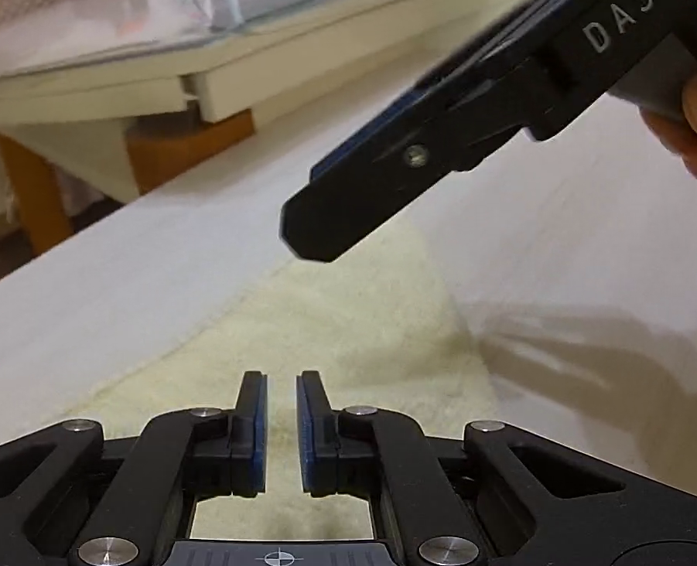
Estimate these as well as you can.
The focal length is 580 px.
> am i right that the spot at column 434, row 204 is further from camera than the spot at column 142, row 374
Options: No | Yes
Yes
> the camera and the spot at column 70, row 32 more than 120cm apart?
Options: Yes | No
No
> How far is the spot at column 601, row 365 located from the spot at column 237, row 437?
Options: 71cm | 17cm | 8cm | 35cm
17cm
